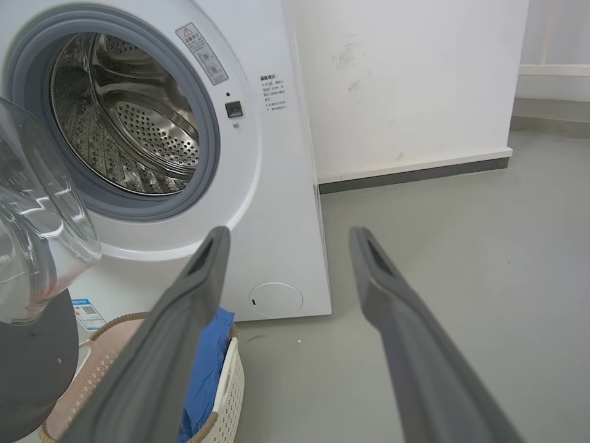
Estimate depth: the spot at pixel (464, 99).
97.1 centimeters
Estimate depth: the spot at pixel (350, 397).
54.7 centimeters
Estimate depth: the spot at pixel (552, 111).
128.3 centimeters
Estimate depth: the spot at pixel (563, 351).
54.6 centimeters
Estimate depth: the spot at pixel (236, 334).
51.3 centimeters
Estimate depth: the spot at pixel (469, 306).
66.1 centimeters
